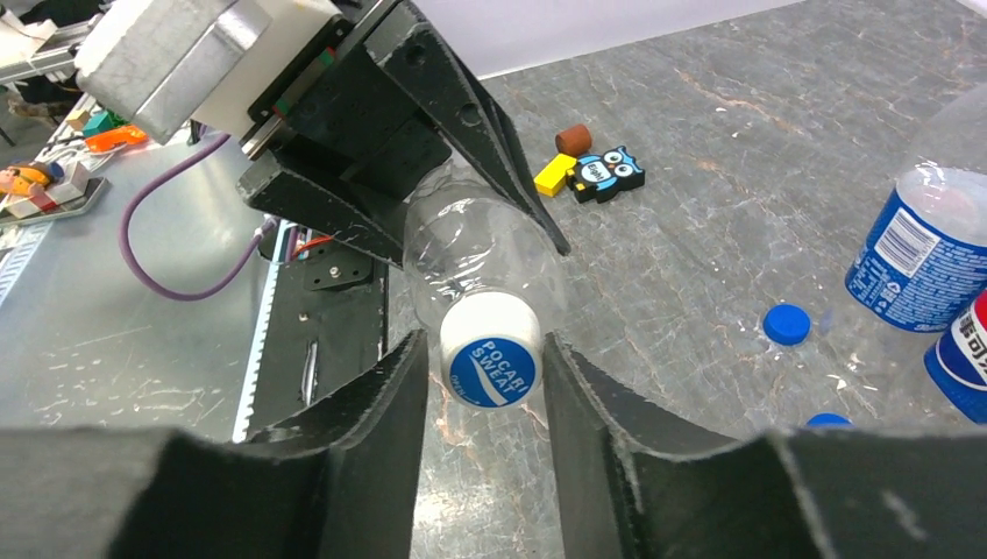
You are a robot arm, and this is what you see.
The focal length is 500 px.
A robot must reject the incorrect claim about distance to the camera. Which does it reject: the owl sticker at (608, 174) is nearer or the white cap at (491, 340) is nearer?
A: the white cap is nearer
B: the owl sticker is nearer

B: the owl sticker is nearer

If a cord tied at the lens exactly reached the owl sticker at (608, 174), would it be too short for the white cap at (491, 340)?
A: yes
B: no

B: no

